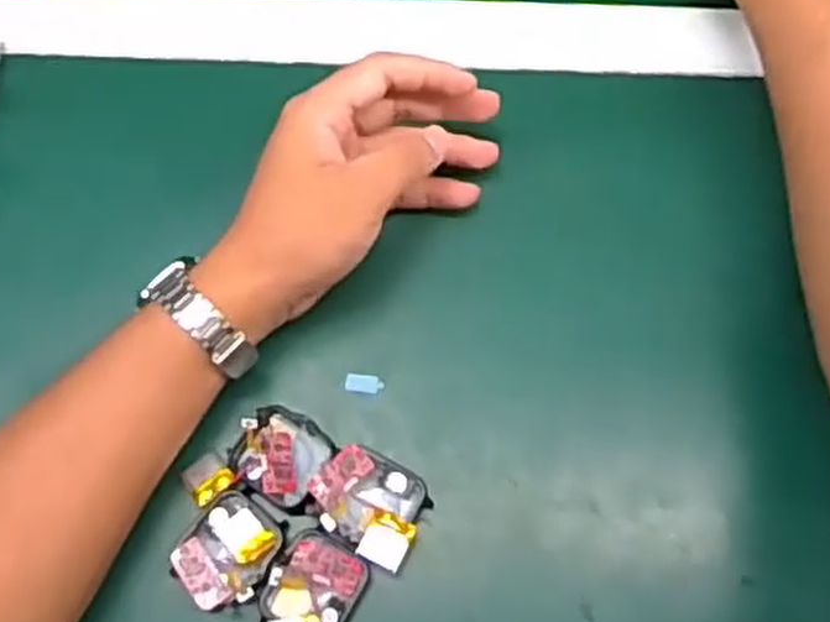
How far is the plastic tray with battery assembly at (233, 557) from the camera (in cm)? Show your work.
Edges: (265, 508), (194, 603)
Real size ≈ 5.3 cm
Size in the image = √((265 − 194)² + (603 − 508)²) = 119 px
Focal length ≈ 960 px
Distance = focal length × real size ÷ size in the image = 960 × 5.3 ÷ 119 = 42.8 cm
